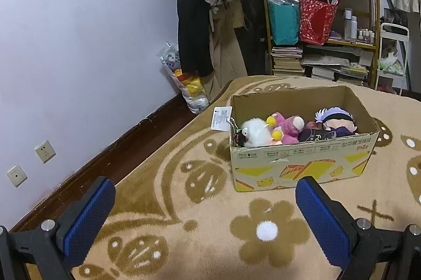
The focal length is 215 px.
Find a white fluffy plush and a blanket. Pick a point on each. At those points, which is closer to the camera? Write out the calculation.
White fluffy plush: pixel (255, 131), depth ≈ 31.3 cm
Blanket: pixel (173, 254), depth ≈ 26.0 cm
Comparison: 26.0 < 31.3
Answer: blanket
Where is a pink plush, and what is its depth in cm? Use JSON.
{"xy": [288, 128], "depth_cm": 33.6}
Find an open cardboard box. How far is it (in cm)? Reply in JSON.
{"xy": [302, 167], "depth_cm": 29.8}
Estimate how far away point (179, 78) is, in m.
1.278
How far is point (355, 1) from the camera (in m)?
0.959
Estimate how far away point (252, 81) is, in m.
0.739
